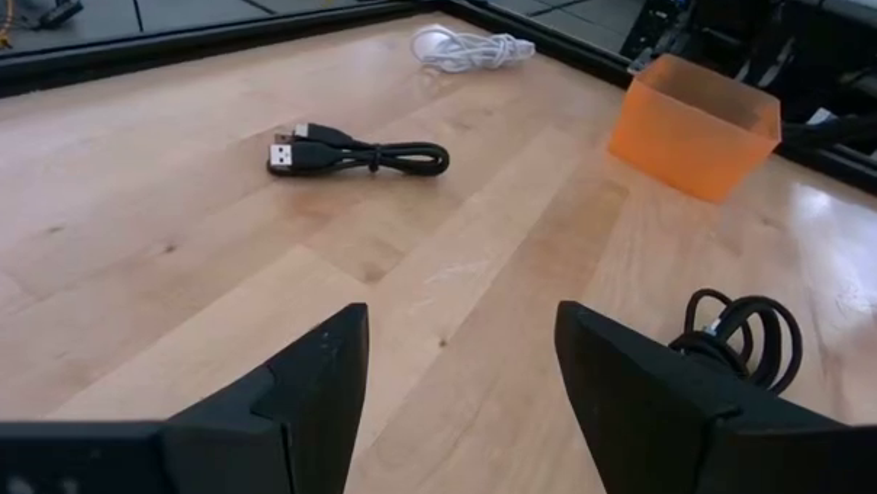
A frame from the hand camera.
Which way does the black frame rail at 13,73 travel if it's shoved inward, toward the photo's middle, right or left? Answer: right
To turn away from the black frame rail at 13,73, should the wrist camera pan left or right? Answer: right
